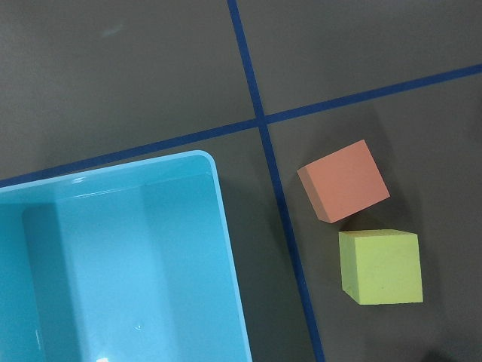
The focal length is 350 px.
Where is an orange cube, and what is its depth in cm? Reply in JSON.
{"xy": [343, 182], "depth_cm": 33.7}
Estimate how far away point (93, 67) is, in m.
0.404
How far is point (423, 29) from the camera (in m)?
0.400
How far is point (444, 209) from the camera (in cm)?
39.3
